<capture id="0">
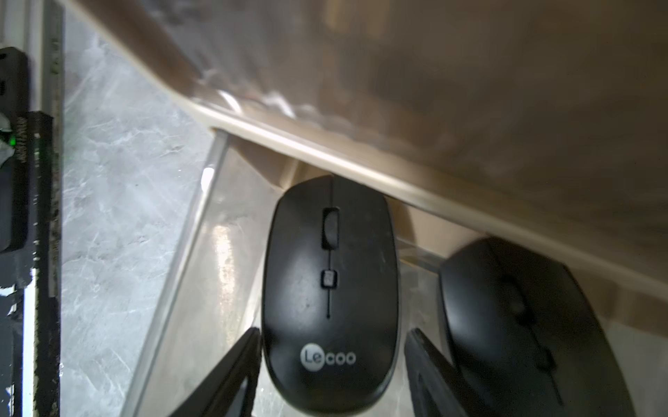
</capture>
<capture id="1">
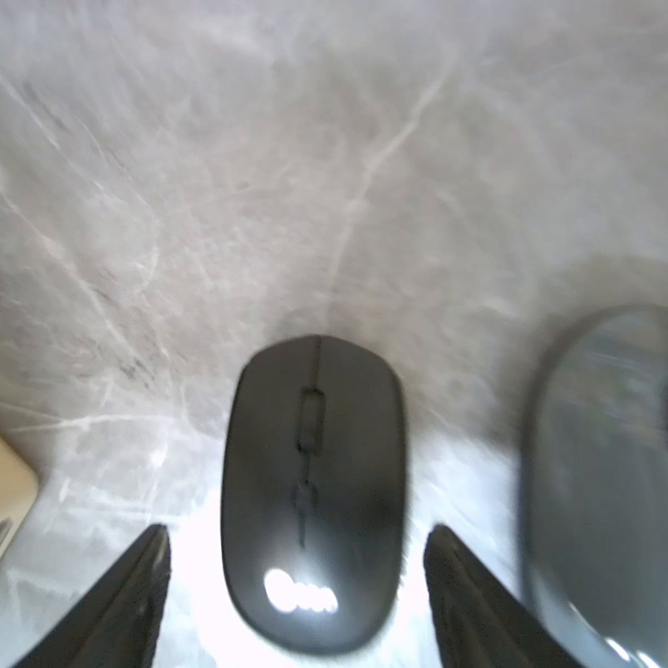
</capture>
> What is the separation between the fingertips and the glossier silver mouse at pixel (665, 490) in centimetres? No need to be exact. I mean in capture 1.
The straight-line distance between the gripper tips and the glossier silver mouse at pixel (665, 490) is 9cm.
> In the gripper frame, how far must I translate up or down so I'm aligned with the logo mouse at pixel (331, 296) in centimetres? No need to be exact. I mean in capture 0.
The up/down offset of the logo mouse at pixel (331, 296) from the tool axis, in the tool frame, is 2cm up.
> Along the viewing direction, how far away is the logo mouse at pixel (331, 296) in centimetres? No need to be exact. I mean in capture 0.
The distance from the camera to the logo mouse at pixel (331, 296) is 9cm.
